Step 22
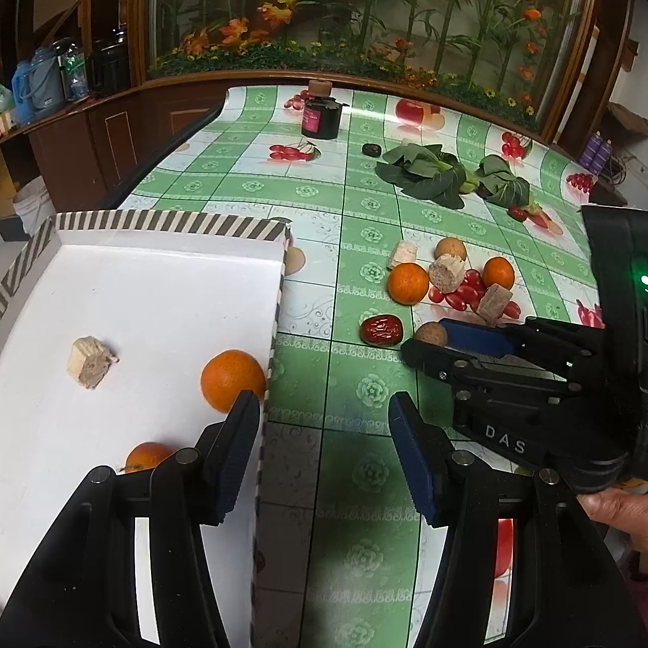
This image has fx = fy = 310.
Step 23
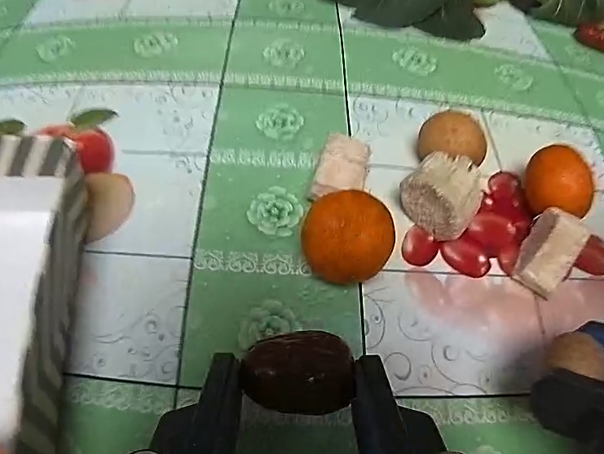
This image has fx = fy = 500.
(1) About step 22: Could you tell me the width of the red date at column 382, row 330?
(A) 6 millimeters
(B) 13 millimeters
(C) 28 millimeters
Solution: C
